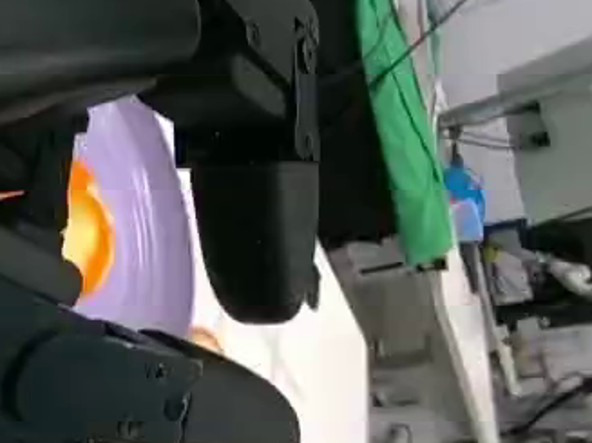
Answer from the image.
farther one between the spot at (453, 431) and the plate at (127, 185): spot at (453, 431)
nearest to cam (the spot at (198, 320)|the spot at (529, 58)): spot at (198, 320)
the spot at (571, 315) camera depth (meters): 2.46
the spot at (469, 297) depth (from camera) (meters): 1.46
